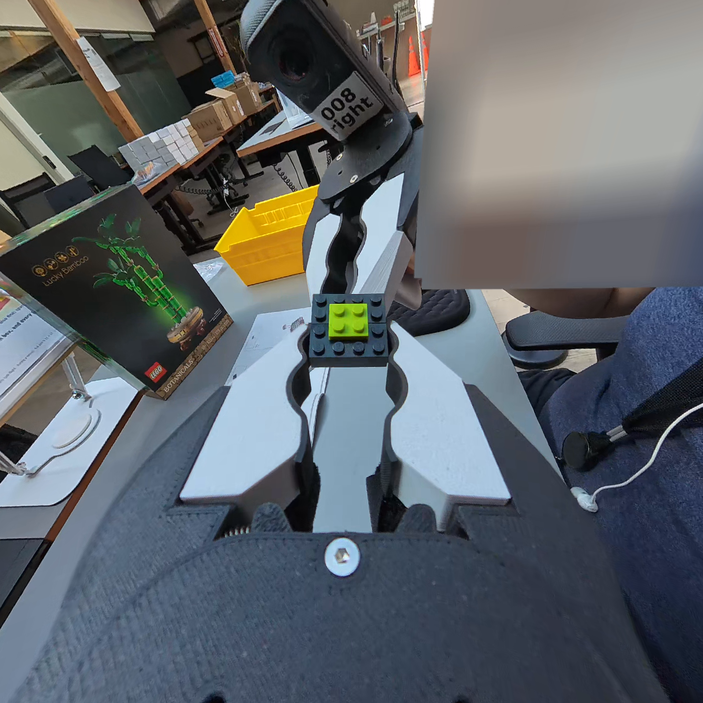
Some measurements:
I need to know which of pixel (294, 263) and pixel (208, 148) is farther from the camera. Pixel (208, 148).
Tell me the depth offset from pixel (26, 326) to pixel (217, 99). 128.8 inches.
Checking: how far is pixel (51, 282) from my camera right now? 13.4 inches.
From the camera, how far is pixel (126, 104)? 194.9 inches.
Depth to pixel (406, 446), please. 2.9 inches.
